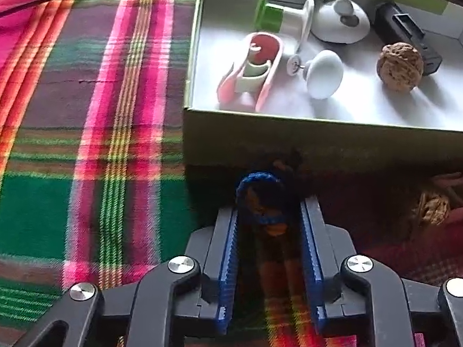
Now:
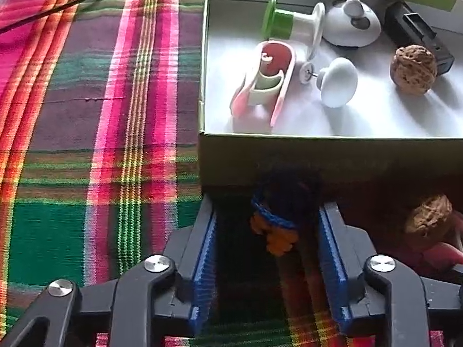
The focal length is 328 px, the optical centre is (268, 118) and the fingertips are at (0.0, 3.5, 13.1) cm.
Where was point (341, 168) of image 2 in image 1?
[324, 154]
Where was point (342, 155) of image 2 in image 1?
[325, 141]
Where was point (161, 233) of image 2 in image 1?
[143, 209]
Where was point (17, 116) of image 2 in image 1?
[12, 95]
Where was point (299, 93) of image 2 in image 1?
[285, 83]
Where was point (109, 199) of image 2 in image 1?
[95, 174]
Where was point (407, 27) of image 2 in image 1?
[396, 27]
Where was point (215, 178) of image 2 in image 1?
[198, 158]
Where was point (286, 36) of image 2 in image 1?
[275, 29]
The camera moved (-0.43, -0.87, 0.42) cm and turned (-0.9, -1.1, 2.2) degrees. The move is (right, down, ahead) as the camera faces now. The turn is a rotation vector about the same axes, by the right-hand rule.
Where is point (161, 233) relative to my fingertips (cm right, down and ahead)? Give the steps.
In image 1: (143, 209)
Lens distortion: large, but it has little effect on this depth
Without the rotation = (143, 209) rotated by (0.9, 1.1, -2.2) degrees = (154, 207)
Disparity in y = 207 - 233 = -26 px
Pixels from centre = 207 - 118 = 89 px
Depth = (focal length × move down - pixels from centre × move ahead) / disparity = (328 × (-0.87) - 89 × 0.42) / (-26) = (-285.36 - 37.38) / (-26) = -322.74 / (-26) = 12.4 cm
Right of the camera ≈ -4.4 cm
Down from the camera ≈ 4.7 cm
From the fingertips = (right, down, depth) - fingertips = (-4.4, 4.7, 12.4) - (0.0, 3.5, 13.1) = (-4.4, 1.2, -0.7) cm
If I closed now, would that point be between the fingertips? maybe
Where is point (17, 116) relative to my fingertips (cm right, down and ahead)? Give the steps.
In image 1: (12, 95)
Lens distortion: too large to triangulate
Depth by eye ≈ 13.4 cm
Right of the camera ≈ -13.0 cm
Down from the camera ≈ -0.1 cm
From the fingertips = (right, down, depth) - fingertips = (-13.0, -0.1, 13.4) - (0.0, 3.5, 13.1) = (-13.0, -3.6, 0.3) cm
If I closed now, would that point be between the fingertips? no
